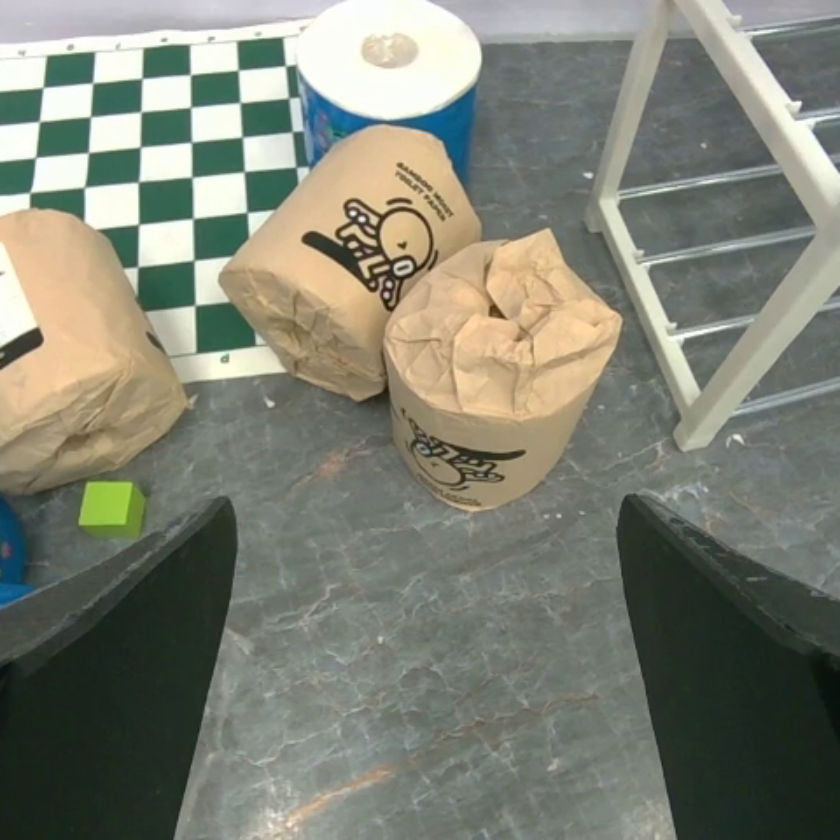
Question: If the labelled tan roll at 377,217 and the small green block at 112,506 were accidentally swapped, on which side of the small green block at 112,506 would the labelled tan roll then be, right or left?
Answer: left

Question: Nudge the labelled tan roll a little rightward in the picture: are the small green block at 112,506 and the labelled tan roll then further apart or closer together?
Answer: further apart

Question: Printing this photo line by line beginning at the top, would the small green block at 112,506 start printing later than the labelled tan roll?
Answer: yes

